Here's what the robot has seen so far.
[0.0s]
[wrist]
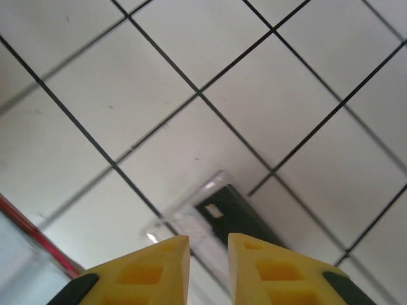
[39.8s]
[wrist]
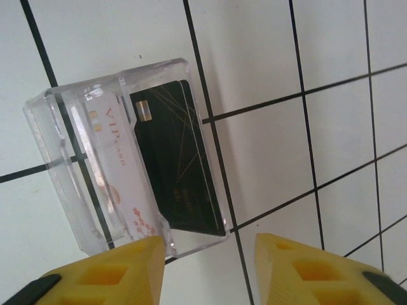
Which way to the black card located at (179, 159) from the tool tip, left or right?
left

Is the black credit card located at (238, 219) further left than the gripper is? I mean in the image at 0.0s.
No

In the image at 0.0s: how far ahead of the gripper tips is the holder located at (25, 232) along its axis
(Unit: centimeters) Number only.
8.5

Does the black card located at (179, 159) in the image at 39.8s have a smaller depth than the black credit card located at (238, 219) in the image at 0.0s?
Yes

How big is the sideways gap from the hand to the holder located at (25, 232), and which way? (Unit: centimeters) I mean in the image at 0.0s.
left: 14.8

